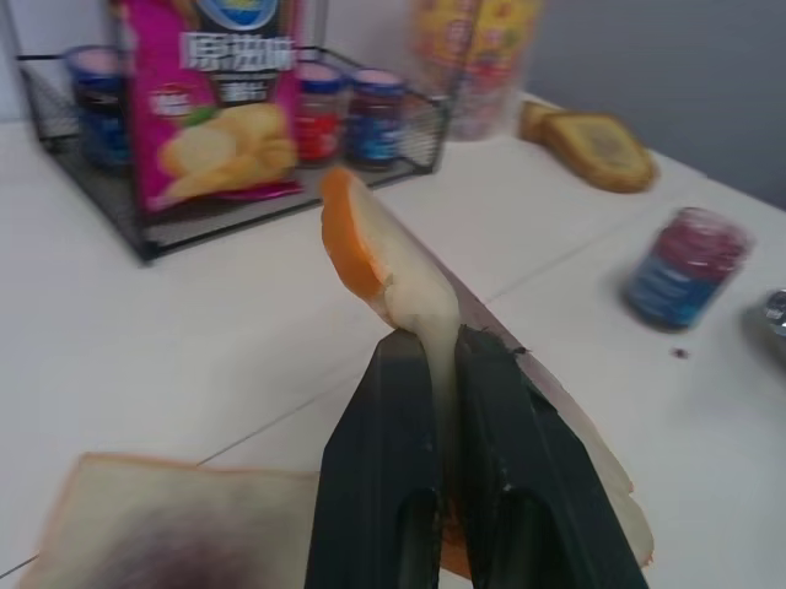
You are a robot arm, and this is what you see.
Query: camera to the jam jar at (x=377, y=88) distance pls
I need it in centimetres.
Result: 43.5 centimetres
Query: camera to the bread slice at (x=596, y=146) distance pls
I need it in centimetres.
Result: 58.7 centimetres
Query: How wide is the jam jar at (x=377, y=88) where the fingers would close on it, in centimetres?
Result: 5.0 centimetres
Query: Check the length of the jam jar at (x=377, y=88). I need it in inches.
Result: 3.6 inches
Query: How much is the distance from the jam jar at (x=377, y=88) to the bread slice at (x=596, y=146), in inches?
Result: 11.9 inches
